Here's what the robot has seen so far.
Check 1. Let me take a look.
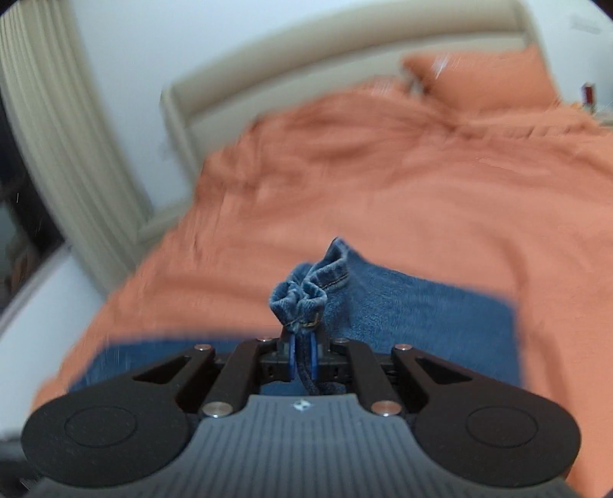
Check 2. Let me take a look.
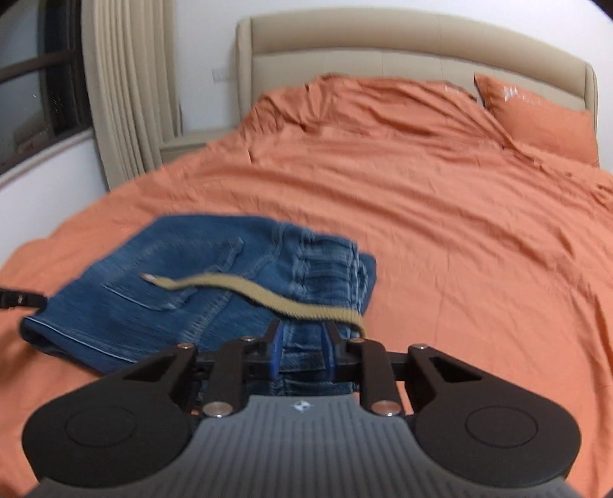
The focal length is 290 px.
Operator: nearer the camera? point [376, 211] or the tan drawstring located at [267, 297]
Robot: the tan drawstring located at [267, 297]
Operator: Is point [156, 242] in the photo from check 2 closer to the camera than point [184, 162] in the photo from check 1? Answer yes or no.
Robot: yes
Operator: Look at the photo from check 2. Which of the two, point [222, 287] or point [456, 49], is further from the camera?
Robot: point [456, 49]
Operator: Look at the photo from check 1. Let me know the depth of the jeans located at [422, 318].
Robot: 29 centimeters
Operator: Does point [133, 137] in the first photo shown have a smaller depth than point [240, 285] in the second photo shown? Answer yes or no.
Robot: no
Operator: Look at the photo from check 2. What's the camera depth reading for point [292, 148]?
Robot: 69 centimeters
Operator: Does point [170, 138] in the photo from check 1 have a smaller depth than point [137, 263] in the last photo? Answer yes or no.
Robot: no
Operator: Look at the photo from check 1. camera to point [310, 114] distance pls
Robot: 86 centimeters
